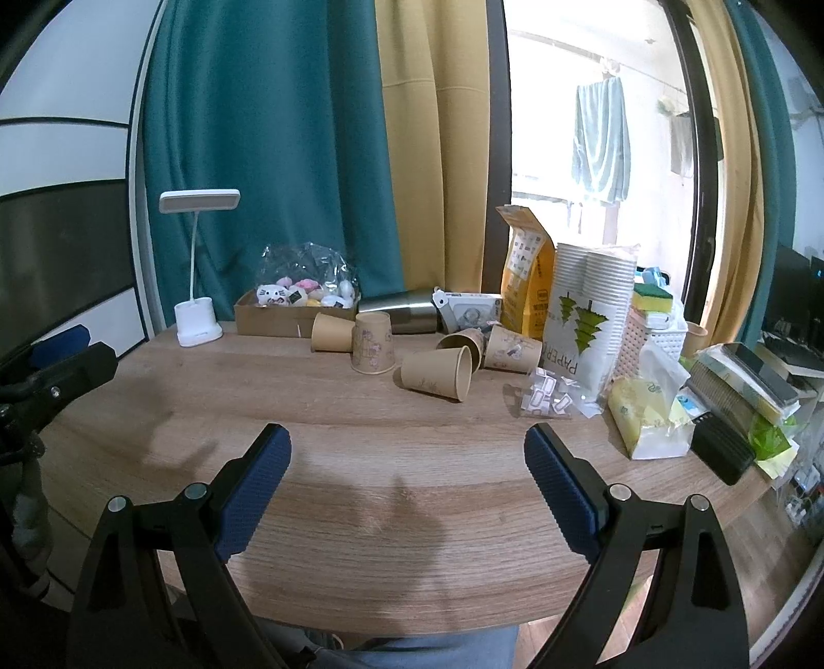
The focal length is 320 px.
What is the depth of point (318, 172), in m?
0.605
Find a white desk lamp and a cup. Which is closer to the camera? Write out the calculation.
White desk lamp: pixel (199, 326), depth ~ 57.8 cm
Cup: pixel (373, 347), depth ~ 48.5 cm
Comparison: 48.5 < 57.8
Closer to the camera: cup
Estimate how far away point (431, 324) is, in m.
0.630
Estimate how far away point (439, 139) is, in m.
0.500
